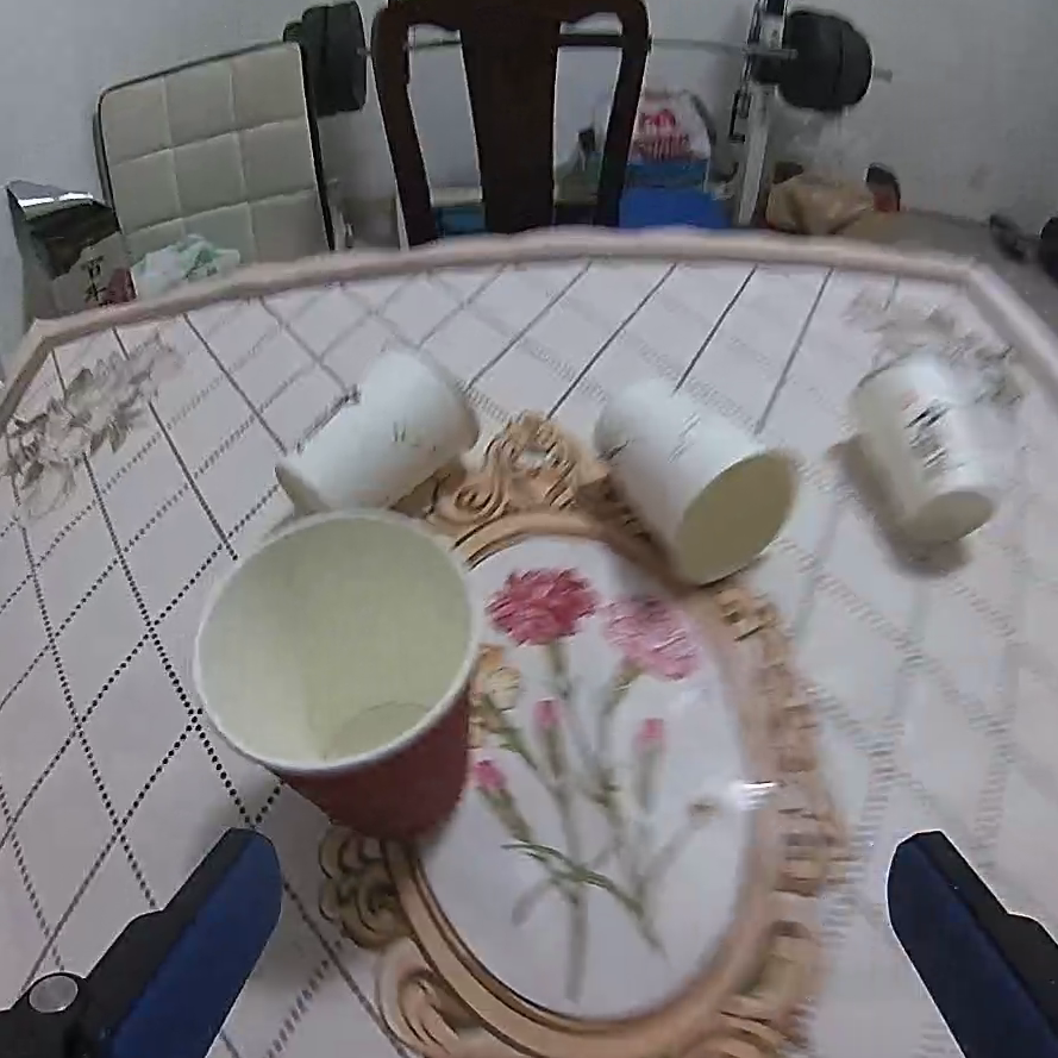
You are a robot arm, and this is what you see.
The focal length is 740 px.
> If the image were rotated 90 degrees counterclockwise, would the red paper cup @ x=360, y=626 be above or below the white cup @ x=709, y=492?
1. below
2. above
1. below
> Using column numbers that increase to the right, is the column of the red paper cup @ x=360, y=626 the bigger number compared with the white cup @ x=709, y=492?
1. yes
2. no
2. no
